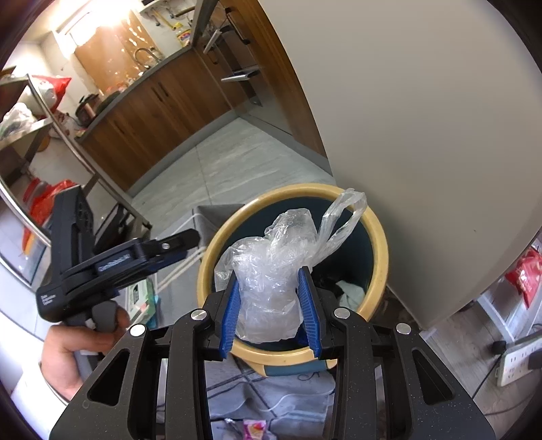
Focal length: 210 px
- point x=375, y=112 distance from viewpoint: 0.156 m
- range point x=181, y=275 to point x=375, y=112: 0.394 m
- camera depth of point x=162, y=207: 1.137 m
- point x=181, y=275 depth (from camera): 0.362 m
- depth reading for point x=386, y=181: 0.213 m
